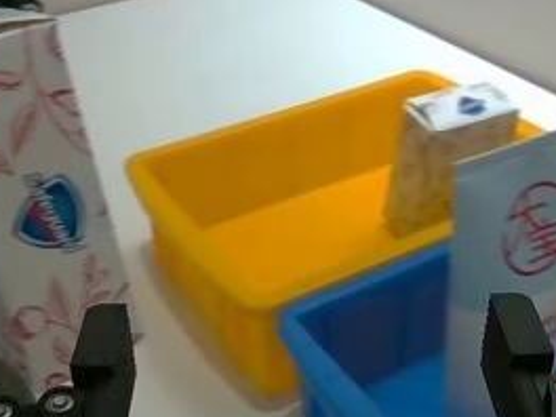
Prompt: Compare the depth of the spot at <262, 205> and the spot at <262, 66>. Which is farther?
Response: The spot at <262, 66> is further.

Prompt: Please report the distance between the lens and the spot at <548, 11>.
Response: Roughly 0.694 metres from the viewpoint.

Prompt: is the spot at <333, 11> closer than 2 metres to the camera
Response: yes

